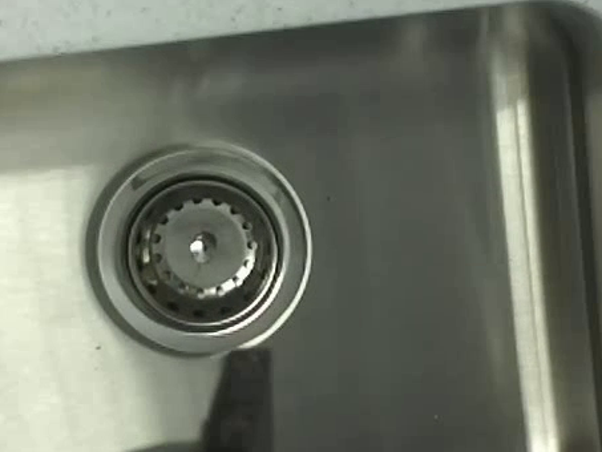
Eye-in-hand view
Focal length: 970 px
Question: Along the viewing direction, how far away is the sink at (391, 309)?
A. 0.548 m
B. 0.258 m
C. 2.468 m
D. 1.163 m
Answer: A

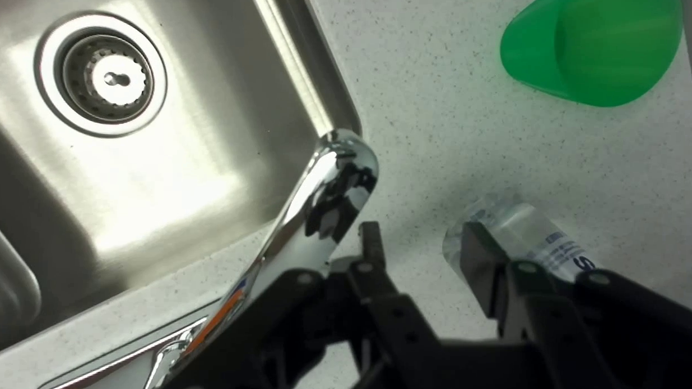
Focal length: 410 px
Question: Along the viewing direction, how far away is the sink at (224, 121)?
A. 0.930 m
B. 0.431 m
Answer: B

